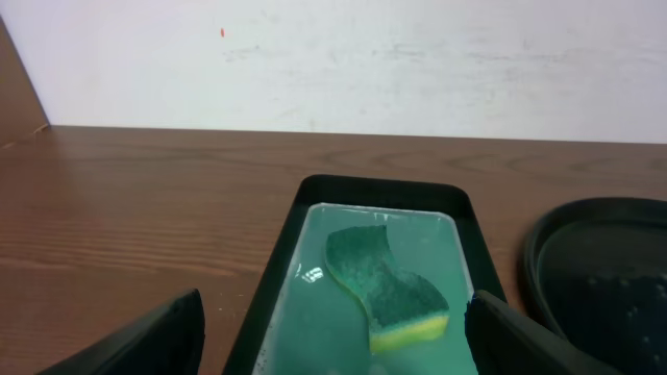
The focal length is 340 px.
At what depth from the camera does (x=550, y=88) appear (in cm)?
55.6

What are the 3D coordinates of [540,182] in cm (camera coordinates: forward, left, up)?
(48.1, -29.1, 0.8)

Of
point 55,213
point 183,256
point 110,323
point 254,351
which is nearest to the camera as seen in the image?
point 254,351

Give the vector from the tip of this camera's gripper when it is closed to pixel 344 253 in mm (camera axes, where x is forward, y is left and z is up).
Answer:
(209, -8, -25)

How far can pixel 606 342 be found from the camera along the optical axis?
0.263m

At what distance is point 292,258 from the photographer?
333 millimetres

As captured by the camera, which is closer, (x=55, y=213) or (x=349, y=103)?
(x=55, y=213)

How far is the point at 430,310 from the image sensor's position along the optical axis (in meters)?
0.250

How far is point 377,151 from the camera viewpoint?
556 mm

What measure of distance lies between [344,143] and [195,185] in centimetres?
25.0

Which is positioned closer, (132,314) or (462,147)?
(132,314)

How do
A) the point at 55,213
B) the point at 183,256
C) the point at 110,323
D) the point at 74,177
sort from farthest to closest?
the point at 74,177, the point at 55,213, the point at 183,256, the point at 110,323

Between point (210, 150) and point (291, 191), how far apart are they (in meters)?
0.190

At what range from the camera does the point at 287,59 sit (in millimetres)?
548

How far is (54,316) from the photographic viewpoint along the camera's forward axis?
27.7 cm

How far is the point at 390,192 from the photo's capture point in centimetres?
39.9

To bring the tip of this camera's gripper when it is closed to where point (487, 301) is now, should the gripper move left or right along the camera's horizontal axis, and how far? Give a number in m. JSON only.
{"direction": "right", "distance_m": 0.039}

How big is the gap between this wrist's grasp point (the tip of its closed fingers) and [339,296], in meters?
0.212

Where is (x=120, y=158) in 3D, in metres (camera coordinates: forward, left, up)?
(0.522, 0.336, 0.046)

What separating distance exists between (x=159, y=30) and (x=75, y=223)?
33.1 centimetres

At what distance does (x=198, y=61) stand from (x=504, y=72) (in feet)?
1.649

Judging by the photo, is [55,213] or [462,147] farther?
[462,147]

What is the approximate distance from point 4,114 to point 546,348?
78.4 centimetres

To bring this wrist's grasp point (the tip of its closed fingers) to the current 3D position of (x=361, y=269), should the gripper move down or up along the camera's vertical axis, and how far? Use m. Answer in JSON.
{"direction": "down", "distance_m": 0.036}

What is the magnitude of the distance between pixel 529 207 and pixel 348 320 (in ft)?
0.957

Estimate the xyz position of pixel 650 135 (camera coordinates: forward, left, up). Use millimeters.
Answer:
(597, -560, 93)

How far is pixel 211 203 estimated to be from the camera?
42.3 centimetres
